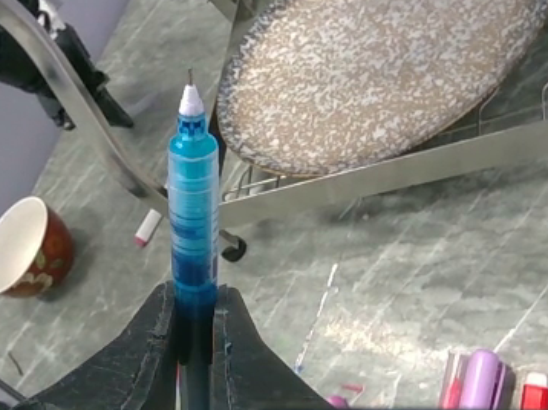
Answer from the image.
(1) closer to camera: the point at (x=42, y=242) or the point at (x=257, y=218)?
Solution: The point at (x=257, y=218)
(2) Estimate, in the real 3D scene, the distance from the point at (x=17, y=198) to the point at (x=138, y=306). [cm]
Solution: 35.1 cm
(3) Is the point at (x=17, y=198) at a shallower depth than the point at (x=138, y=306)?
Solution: No
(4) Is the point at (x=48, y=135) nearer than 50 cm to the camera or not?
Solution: No
